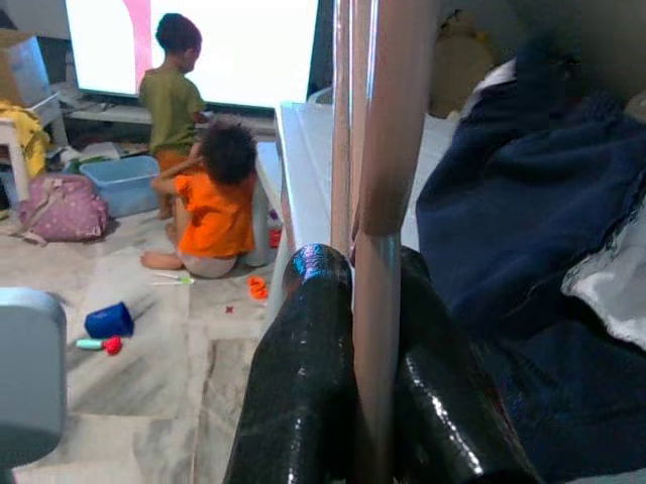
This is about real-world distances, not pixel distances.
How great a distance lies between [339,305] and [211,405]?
1.09 metres

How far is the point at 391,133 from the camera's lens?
0.180ft

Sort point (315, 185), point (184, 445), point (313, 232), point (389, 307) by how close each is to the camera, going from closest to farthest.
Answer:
1. point (389, 307)
2. point (313, 232)
3. point (315, 185)
4. point (184, 445)

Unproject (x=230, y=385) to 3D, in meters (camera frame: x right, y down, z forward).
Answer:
(-0.256, 0.389, 1.091)

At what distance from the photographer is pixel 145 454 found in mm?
914

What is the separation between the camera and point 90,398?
1.00 meters

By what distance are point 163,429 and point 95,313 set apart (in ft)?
1.30

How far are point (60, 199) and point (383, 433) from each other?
171.5 cm

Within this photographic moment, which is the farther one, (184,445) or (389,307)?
(184,445)

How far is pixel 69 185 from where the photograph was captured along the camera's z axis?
1.48 m

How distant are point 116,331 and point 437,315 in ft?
4.16

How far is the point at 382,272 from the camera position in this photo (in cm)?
5.8

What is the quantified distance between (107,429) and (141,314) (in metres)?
0.39

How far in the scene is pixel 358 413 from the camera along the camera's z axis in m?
0.06

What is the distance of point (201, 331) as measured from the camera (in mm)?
1240

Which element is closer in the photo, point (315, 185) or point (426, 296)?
point (426, 296)

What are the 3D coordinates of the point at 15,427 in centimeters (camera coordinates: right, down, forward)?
(-29.3, 17.7, 38.5)

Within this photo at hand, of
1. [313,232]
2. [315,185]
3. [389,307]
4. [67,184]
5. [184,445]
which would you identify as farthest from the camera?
[67,184]

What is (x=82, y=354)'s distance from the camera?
110.6cm

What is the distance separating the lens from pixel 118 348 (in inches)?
44.43

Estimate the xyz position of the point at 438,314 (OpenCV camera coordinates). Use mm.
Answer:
(18, 12, 65)

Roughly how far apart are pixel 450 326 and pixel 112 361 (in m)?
1.24

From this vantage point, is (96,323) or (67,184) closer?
(96,323)
